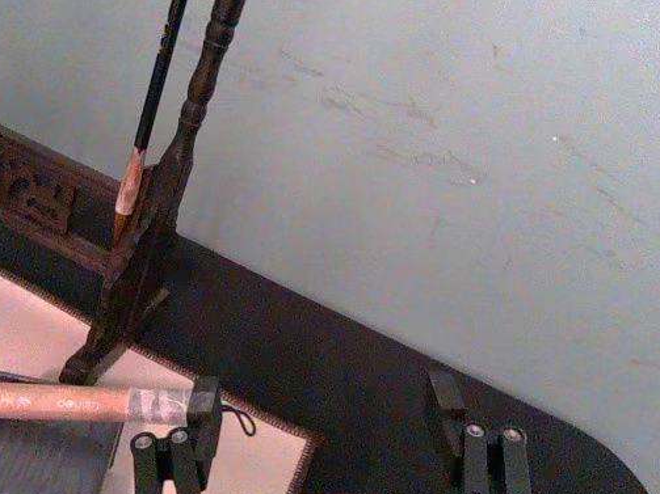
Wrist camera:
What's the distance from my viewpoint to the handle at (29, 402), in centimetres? 19.5 centimetres
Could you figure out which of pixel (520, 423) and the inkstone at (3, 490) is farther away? Pixel (520, 423)
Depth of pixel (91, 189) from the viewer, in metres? 0.279 metres
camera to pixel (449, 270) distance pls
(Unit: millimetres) 431 millimetres
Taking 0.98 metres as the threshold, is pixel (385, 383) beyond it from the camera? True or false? False
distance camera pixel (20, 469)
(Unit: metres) 0.191 metres
